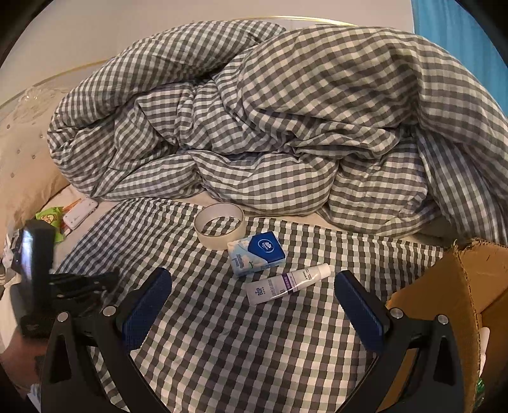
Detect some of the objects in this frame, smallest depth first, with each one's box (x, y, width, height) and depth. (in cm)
1. white tube: [244, 264, 87, 41], 24.2 cm
2. blue tissue pack: [228, 231, 58, 46], 26.5 cm
3. beige tape roll: [194, 203, 52, 47], 33.7 cm

